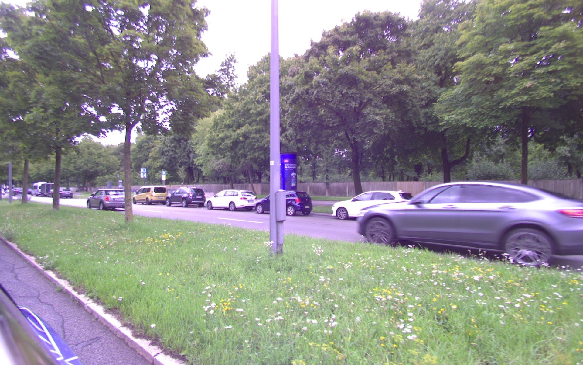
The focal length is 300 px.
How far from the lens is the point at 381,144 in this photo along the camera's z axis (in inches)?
867

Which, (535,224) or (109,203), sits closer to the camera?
(535,224)

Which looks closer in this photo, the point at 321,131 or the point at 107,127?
the point at 107,127

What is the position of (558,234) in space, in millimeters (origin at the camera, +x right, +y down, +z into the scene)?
(4688, 880, 5226)

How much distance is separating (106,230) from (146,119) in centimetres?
317

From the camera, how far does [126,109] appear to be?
887cm

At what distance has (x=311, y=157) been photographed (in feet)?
108

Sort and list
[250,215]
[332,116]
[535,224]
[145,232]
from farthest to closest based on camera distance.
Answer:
[250,215]
[332,116]
[145,232]
[535,224]

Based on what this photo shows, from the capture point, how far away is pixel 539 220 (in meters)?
5.40

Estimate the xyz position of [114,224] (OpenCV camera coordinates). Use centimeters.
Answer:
(-604, 146, 1058)

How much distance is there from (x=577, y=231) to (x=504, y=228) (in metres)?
1.00

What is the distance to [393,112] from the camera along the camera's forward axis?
580 inches

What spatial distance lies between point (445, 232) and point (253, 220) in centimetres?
910

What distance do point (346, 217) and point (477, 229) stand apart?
9.07 m

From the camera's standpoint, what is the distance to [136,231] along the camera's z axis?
8.21 m

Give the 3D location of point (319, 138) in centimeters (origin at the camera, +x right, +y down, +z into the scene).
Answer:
(202, -260, 1894)

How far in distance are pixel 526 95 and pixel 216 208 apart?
1841 centimetres

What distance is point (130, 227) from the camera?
8.43 metres

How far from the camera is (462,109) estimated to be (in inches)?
536

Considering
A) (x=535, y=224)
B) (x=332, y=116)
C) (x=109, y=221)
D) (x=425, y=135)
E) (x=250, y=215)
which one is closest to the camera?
(x=535, y=224)

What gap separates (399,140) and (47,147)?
19698mm

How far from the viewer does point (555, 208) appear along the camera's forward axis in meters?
5.29

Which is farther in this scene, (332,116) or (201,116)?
(332,116)
